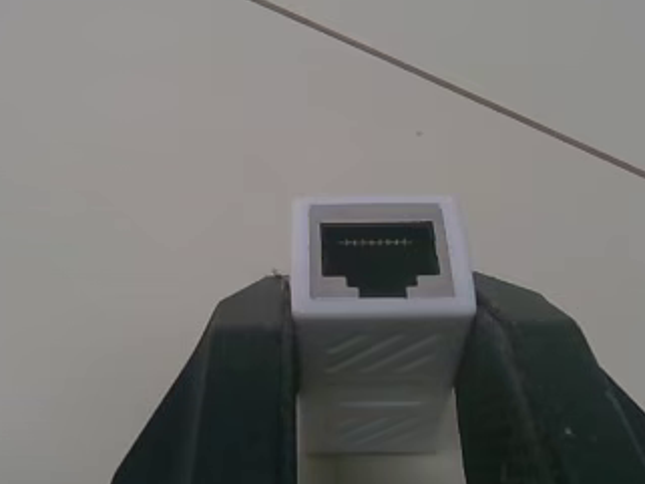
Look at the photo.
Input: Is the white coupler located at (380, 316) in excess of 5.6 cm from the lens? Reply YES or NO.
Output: YES.
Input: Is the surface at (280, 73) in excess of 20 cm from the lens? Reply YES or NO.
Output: NO.
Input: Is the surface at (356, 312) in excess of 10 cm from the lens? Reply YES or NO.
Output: NO.
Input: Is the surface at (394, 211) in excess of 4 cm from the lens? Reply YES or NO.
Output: YES.
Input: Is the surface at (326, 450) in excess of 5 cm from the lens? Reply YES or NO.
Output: YES.
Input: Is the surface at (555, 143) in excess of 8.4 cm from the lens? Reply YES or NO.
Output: YES.
